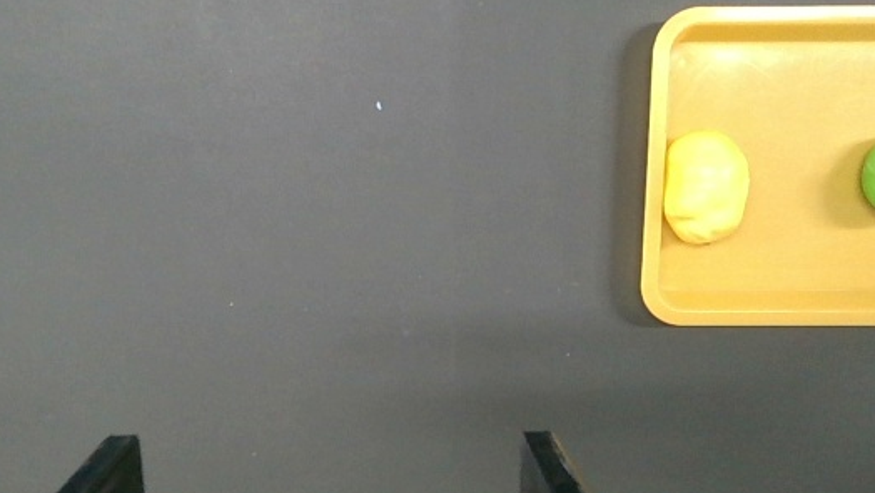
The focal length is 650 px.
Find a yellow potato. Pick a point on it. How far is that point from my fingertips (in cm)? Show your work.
Where the fingertips would meet: at (333, 476), depth ≈ 16.4 cm
Yellow potato: at (705, 198), depth ≈ 52.2 cm
Forward = object depth − fingertip depth = 52.2 − 16.4 = 35.8 cm
Right of the fingertips ≈ 27.9 cm
Down from the fingertips ≈ -8.9 cm
Distance = √(forward² + right² + down²) = √(35.8² + 27.9² + (-8.9)²) = 46.3 cm
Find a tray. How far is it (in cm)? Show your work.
Position in the image: (800, 82)
Opposite edges: (772, 9), (772, 323)
Apparent size = 323 − 9 = 314 px
Real size ≈ 25.9 cm
Depth = focal length × real size / apparent size = 650 × 25.9 / 314 = 53.6 cm
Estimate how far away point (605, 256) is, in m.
0.571
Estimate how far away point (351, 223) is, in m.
0.572
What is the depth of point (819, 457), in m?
0.590
